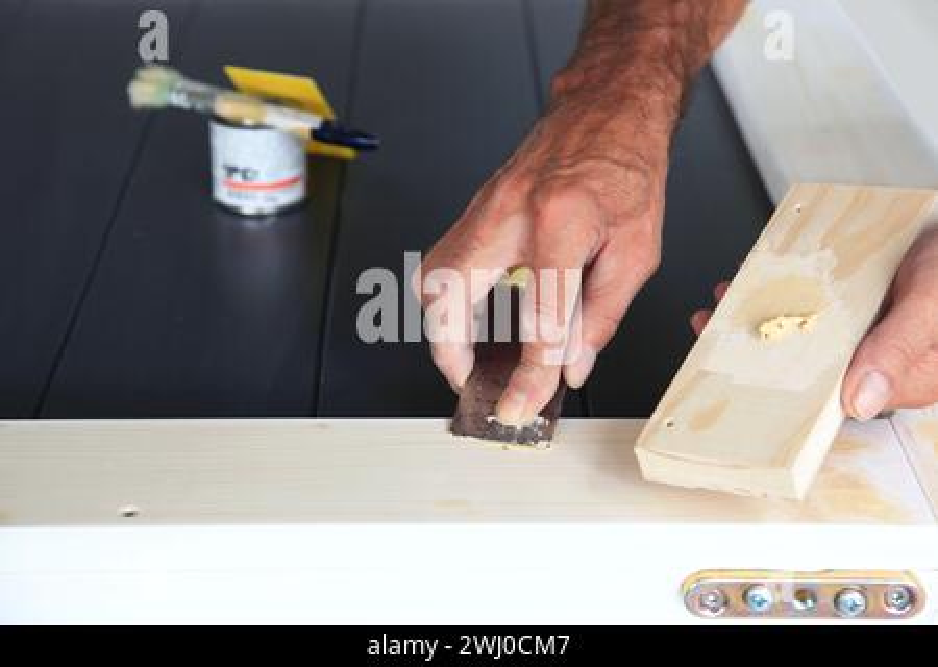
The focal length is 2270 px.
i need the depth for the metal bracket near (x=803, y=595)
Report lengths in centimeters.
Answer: 105
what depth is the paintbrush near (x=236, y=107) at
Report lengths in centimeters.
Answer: 156
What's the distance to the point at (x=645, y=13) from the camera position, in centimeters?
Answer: 137
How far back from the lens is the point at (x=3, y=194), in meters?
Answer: 1.56
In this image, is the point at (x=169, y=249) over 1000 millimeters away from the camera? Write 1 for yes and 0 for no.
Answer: 1
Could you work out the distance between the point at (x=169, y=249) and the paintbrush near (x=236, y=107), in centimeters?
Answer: 13
